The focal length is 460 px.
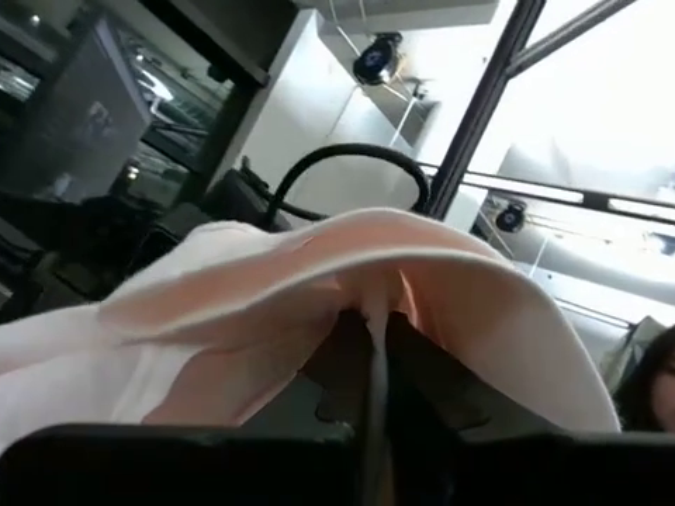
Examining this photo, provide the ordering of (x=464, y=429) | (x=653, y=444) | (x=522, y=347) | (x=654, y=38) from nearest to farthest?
1. (x=653, y=444)
2. (x=464, y=429)
3. (x=522, y=347)
4. (x=654, y=38)

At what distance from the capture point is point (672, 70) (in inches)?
91.12

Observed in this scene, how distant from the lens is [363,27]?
11.428 ft

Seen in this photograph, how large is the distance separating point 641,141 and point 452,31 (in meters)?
1.41

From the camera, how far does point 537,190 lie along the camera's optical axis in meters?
2.18

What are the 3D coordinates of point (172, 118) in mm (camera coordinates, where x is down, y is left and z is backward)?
(-993, 1226, -3316)

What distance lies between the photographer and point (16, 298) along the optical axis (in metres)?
0.20

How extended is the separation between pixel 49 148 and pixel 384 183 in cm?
298.5

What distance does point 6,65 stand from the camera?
2.47 m

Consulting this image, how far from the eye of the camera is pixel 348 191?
345.2 cm

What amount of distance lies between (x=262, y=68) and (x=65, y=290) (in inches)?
139.40

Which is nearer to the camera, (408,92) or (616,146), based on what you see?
(616,146)

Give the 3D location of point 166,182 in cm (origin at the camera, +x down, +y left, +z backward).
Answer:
(-52.6, 127.1, -332.3)

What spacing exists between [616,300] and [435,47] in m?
2.19

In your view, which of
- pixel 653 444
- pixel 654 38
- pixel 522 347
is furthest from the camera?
pixel 654 38

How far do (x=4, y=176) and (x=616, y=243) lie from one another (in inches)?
134.72

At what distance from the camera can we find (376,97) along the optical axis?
3837mm

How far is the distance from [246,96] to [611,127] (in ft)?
8.18

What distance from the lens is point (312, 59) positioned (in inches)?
139.23

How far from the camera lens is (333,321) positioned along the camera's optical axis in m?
0.10

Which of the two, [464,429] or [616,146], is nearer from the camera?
[464,429]

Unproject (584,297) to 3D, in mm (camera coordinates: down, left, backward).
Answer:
(311, -1721, -3239)

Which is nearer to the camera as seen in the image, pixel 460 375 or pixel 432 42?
pixel 460 375
